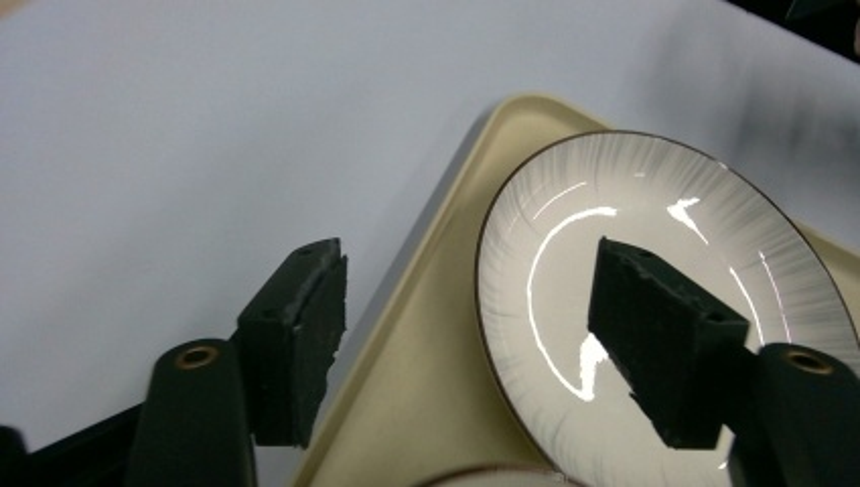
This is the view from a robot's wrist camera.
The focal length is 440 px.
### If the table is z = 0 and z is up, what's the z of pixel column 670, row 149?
3.2 cm

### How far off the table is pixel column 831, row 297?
2.8 cm

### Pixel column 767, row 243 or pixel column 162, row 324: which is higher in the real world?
pixel column 767, row 243

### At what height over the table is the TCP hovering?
9.1 cm

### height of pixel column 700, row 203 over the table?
1.8 cm

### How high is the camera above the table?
19.3 cm

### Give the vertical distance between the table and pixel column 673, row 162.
2.7 cm

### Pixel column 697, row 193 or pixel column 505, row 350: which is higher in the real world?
pixel column 697, row 193

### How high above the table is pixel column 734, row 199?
2.6 cm

